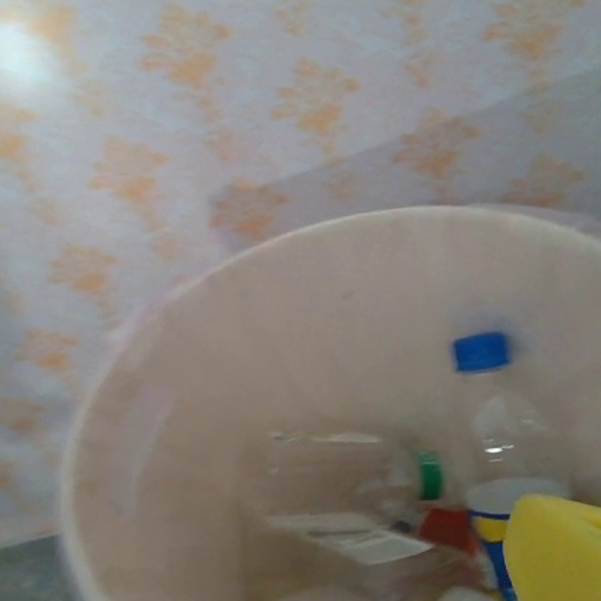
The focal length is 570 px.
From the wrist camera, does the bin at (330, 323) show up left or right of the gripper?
right
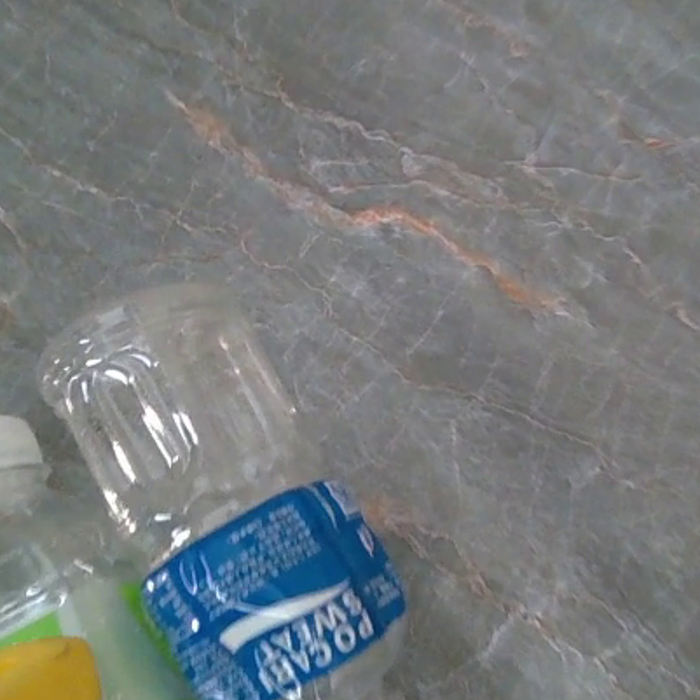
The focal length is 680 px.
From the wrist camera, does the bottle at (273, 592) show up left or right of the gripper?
left
